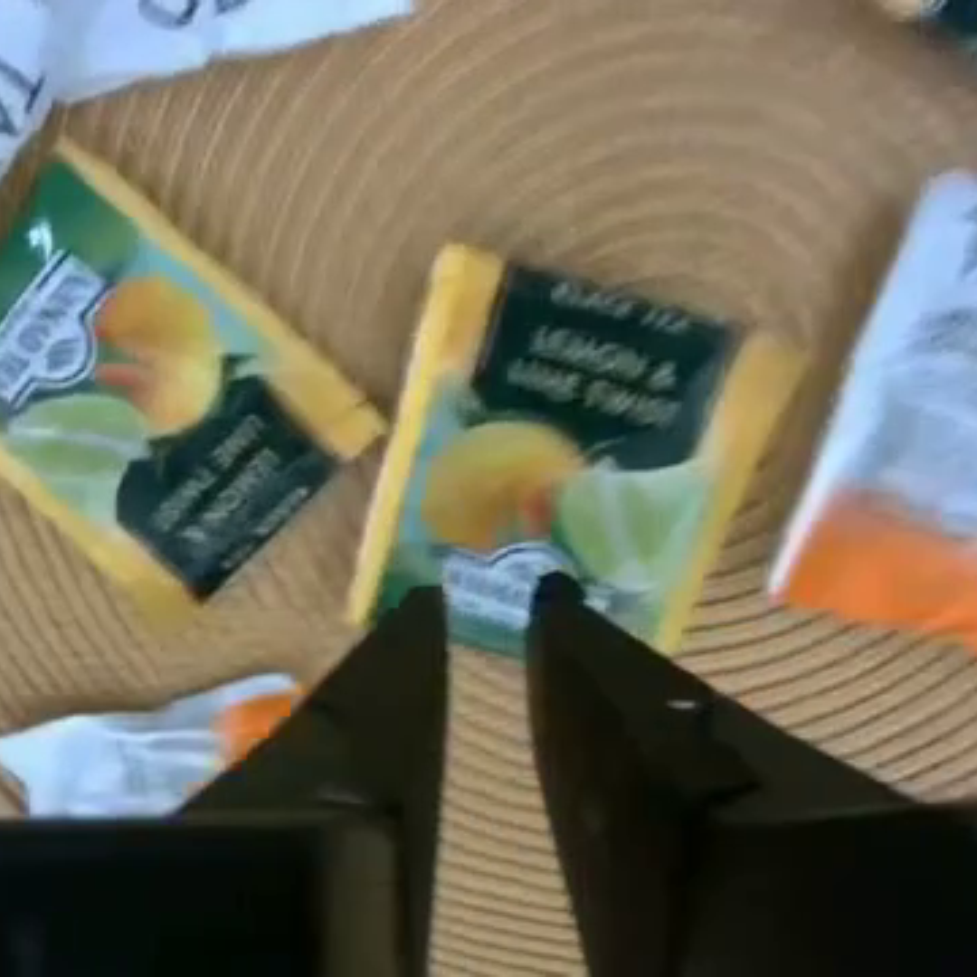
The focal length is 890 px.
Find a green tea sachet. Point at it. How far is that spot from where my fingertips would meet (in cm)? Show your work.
Where the fingertips would meet: at (503, 635), depth ≈ 10.9 cm
Green tea sachet: at (592, 403), depth ≈ 16.2 cm
Ahead = object depth - fingertip depth = 16.2 - 10.9 = 5.3 cm
Right of the fingertips ≈ 2.2 cm
Down from the fingertips ≈ -3.3 cm
Total distance = √(ahead² + right² + down²) = √(5.3² + 2.2² + (-3.3)²) = 6.6 cm
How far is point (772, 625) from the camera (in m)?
0.174
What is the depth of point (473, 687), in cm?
18.8
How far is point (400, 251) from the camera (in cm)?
16.0
